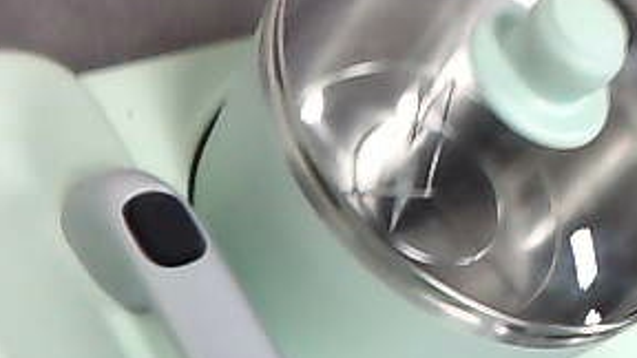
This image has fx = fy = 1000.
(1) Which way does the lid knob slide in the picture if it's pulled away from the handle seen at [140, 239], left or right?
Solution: right
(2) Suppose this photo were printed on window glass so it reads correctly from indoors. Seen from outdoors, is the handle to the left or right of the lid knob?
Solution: right
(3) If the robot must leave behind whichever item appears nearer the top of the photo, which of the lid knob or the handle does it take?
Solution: the handle
